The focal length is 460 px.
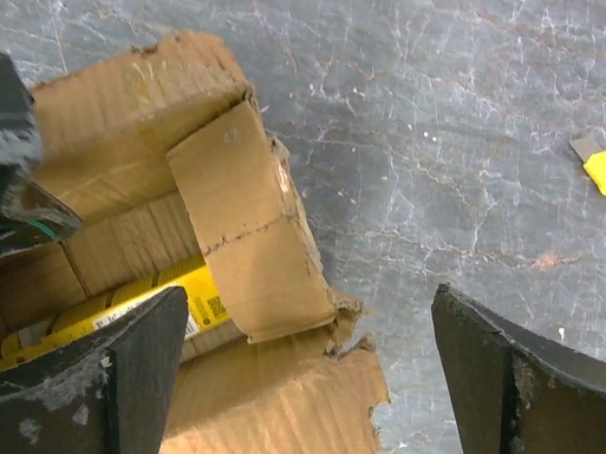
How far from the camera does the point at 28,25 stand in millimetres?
309

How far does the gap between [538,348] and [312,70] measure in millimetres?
277

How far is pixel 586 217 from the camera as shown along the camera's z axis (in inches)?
13.76

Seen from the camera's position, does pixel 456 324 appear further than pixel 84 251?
No

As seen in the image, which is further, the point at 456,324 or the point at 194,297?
the point at 194,297

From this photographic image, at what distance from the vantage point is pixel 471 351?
111 mm

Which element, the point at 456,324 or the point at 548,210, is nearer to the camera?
the point at 456,324

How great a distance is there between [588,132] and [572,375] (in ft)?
1.121

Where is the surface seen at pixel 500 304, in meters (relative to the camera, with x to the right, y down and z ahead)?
(0.149, 0.059, 0.341)

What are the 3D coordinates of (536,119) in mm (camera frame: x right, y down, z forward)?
(178, -82, 346)

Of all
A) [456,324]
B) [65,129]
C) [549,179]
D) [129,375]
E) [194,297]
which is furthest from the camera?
[549,179]

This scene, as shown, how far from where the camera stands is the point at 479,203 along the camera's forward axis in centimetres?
34.0

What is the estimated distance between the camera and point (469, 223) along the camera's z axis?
339 millimetres

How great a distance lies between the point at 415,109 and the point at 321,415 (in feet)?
0.766

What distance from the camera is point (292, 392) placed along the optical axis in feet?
0.610

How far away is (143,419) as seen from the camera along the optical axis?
0.110 meters

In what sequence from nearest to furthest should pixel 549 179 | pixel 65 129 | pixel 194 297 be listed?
pixel 65 129, pixel 194 297, pixel 549 179

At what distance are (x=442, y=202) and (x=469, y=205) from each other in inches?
0.84

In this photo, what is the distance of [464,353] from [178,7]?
301mm

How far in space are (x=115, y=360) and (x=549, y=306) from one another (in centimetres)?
34.0

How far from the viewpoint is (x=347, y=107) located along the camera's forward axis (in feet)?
1.086

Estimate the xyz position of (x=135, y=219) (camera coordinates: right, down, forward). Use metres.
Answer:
(-0.112, -0.005, 0.310)

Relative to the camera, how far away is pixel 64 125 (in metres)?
0.186
